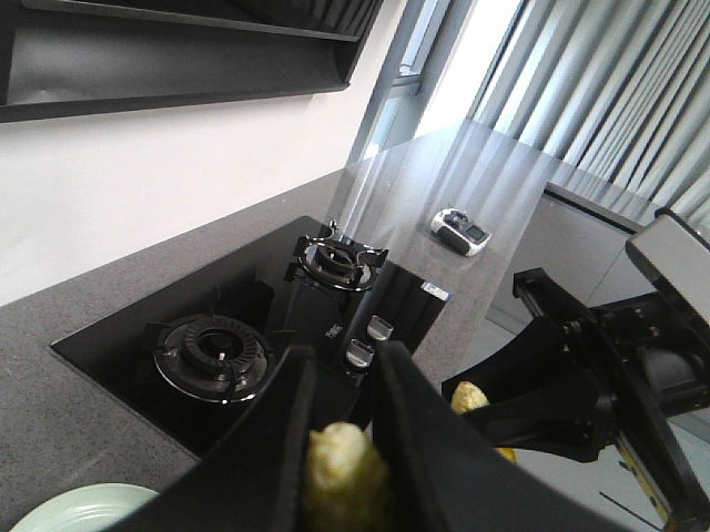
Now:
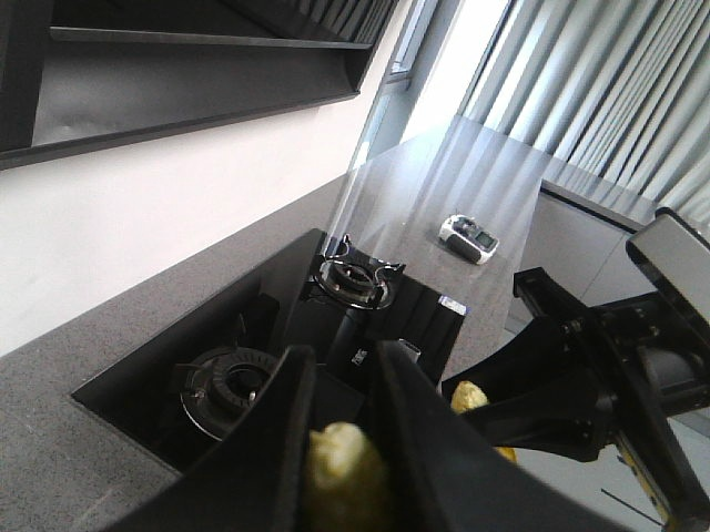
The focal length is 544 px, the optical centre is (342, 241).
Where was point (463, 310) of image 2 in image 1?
[444, 296]
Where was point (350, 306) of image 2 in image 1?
[332, 287]
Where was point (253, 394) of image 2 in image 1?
[222, 355]
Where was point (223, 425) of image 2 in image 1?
[192, 381]
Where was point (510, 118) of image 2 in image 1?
[520, 123]
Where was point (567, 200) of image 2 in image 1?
[572, 202]
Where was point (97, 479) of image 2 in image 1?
[67, 419]
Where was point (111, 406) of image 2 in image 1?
[88, 359]
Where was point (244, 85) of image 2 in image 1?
[224, 67]
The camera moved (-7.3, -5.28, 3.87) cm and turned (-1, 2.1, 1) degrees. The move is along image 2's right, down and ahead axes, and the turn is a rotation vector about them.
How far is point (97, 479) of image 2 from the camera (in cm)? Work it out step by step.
In image 1: (67, 419)
Lens distortion: small
With the camera's turn undone = (67, 419) rotated by (1, -2.1, -1) degrees = (46, 417)
Parallax in y = 417 − 479 = -62 px
Pixels from centre = 417 − 241 = 176 px
Depth = (focal length × move down − pixels from centre × move ahead) ÷ parallax = (544 × (-5.28) − 176 × 3.87) ÷ (-62) = (-2872.32 − 681.12) ÷ (-62) = -3553.44 ÷ (-62) = 57.3 cm
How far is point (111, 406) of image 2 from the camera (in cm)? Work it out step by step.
In image 1: (88, 359)
Lens distortion: small
With the camera's turn undone = (88, 359) rotated by (1, -2.1, -1) degrees = (66, 356)
Parallax in y = 356 − 406 = -50 px
Pixels from centre = 356 − 241 = 115 px
Depth = (focal length × move down − pixels from centre × move ahead) ÷ parallax = (544 × (-5.28) − 115 × 3.87) ÷ (-50) = (-2872.32 − 445.05) ÷ (-50) = -3317.37 ÷ (-50) = 66.3 cm
